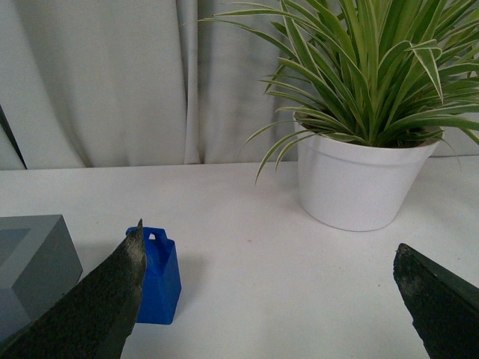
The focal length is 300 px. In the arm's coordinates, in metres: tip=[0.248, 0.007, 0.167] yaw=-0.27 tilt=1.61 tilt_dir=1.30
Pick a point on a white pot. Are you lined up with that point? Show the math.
White pot: pixel (358, 177)
Where the gripper would land if lowered vertically: below the picture
Error right in the picture ≈ 0.129 m
Error up in the picture ≈ 0.233 m
Picture right, in the arm's axes = (cos(yaw), sin(yaw)) = (cos(-0.27), sin(-0.27)) = (0.964, -0.267)
Picture up, in the arm's axes = (-sin(yaw), cos(yaw)) = (0.267, 0.964)
Move = error right * picture right + error up * picture up = 0.129 * (0.964, -0.267) + 0.233 * (0.267, 0.964) = (0.187, 0.190) m
New position = tip + move = (0.248, 0.007) + (0.187, 0.190) = (0.435, 0.197) m
Length of the move = sqrt(0.187^2 + 0.190^2) = 0.267 m
Lined up (within 0.02 m)? 0.267 >= 0.02, so no
